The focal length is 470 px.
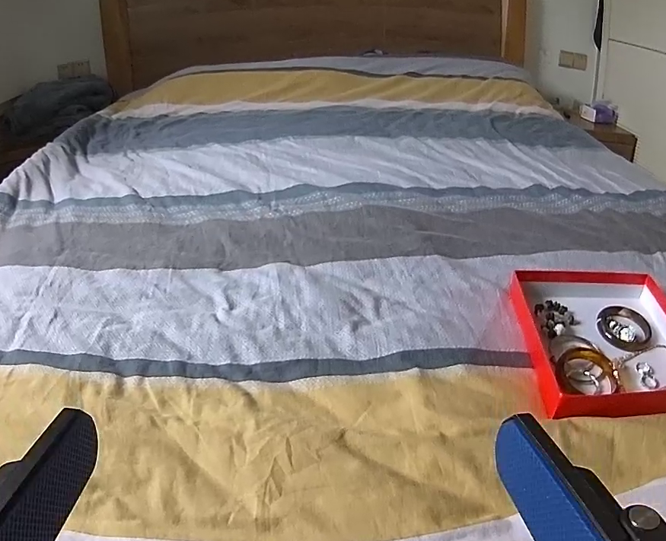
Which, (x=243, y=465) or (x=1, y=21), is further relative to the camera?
(x=1, y=21)

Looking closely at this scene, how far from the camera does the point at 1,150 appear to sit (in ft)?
5.138

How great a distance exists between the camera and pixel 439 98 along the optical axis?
1502mm

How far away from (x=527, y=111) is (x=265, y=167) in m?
1.023

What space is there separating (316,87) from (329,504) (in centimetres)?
142.2

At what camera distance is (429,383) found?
417mm

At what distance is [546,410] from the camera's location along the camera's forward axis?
0.390 metres

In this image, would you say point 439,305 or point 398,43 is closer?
point 439,305

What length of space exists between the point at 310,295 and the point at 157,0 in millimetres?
1743

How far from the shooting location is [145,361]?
43.8 cm

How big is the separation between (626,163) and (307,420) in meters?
1.154

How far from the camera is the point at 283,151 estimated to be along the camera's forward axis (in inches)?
39.98

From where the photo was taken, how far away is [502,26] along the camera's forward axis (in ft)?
5.912

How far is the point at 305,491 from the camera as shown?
0.323 m

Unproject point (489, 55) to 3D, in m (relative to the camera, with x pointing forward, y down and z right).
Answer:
(1.865, -0.954, 0.711)

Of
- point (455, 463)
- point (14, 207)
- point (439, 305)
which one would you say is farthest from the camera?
point (14, 207)

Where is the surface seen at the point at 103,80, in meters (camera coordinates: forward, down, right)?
(1.755, -0.842, -0.989)

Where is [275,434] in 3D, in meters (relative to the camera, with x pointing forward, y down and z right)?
(0.367, 0.135, -0.045)

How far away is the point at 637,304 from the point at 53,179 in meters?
1.119

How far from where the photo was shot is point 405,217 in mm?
716

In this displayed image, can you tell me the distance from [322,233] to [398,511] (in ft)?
1.426

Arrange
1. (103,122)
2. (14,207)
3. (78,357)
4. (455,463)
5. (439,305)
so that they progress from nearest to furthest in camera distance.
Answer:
(455,463) < (78,357) < (439,305) < (14,207) < (103,122)

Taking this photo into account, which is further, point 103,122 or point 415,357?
point 103,122
